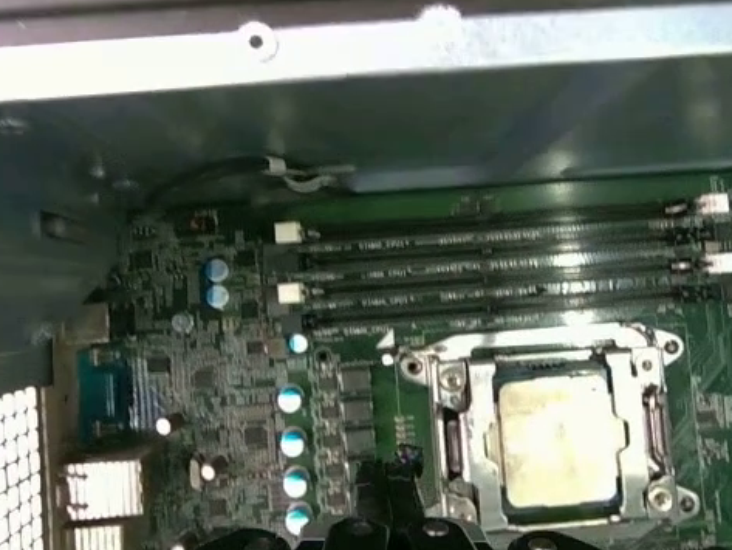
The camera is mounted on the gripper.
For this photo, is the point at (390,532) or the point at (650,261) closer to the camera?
The point at (390,532).
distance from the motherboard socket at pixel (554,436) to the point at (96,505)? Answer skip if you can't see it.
15.3cm.
